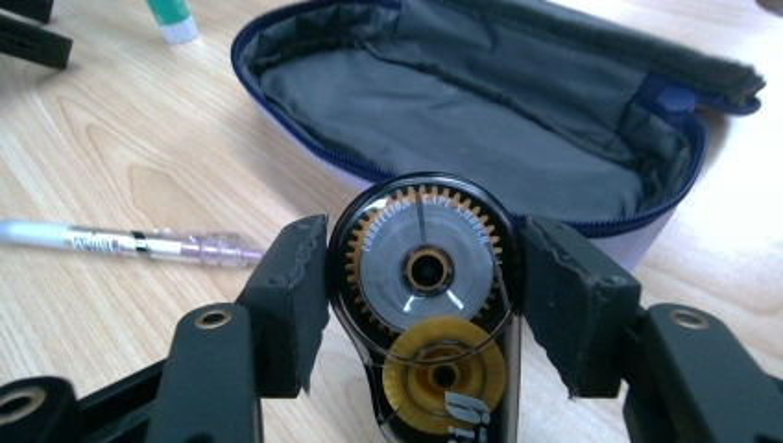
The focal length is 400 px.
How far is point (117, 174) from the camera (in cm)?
21.8
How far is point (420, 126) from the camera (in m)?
0.212
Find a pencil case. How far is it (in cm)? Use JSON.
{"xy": [512, 95], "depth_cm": 21.3}
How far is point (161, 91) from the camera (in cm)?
26.5
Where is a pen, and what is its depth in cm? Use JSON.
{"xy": [207, 248], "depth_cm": 17.1}
